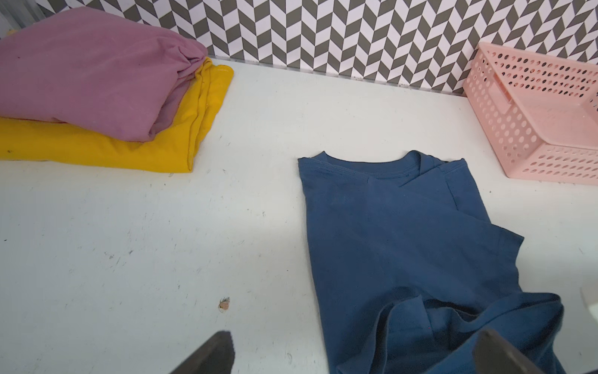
Which is the more faraway one, point <484, 179> or point <554, 91>? point <554, 91>
need distance point <484, 179> to point <206, 107>
Report lengths in centimeters. 42.9 centimetres
Point <104, 272> and point <158, 368>: which is further from the camera? point <104, 272>
Is point <206, 107> or is point <383, 206> the farther one from the camera? point <206, 107>
In this picture, how far from the camera is point <304, 207>? Report lengths in centimeters. 31.3 centimetres
what is distance between point <104, 272> and point <304, 207>
Report lengths in centimeters. 20.1 centimetres
